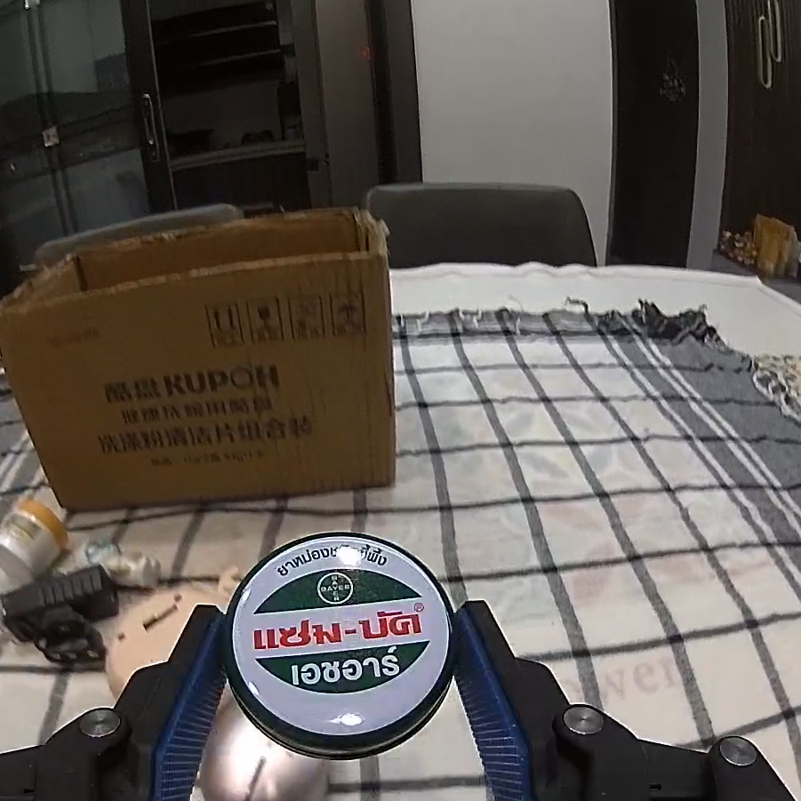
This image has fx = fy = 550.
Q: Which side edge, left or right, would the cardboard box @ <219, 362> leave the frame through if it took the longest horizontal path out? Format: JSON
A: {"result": "right"}
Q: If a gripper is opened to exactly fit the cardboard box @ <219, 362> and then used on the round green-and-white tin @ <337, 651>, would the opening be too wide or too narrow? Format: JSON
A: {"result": "too wide"}
